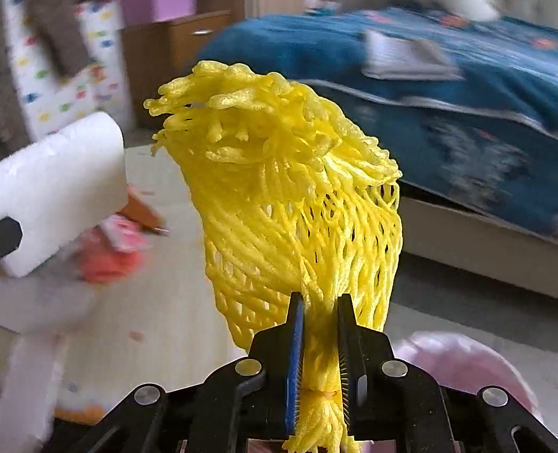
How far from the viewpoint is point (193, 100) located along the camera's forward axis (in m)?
0.122

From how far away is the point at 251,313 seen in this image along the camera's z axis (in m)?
0.122

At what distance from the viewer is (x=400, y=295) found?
0.761 m

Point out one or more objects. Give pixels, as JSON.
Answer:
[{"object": "yellow net", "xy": [295, 203]}]

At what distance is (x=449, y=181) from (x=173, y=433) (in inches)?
22.41

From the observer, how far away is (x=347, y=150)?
0.436 ft

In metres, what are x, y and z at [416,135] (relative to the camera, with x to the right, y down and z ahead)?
(0.227, -0.154, 0.499)

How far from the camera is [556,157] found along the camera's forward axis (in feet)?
1.231

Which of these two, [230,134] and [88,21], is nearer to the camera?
[230,134]

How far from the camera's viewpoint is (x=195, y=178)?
4.93 inches

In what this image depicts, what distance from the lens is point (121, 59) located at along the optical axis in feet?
4.664

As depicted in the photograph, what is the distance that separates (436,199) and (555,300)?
21.56 inches

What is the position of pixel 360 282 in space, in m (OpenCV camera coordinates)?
(0.032, 0.022, 0.126)

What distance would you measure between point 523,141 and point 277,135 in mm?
485

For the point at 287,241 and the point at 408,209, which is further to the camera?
the point at 408,209

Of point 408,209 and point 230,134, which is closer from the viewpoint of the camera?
point 230,134

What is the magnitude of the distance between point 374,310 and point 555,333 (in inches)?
33.55

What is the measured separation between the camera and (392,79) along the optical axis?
452 mm
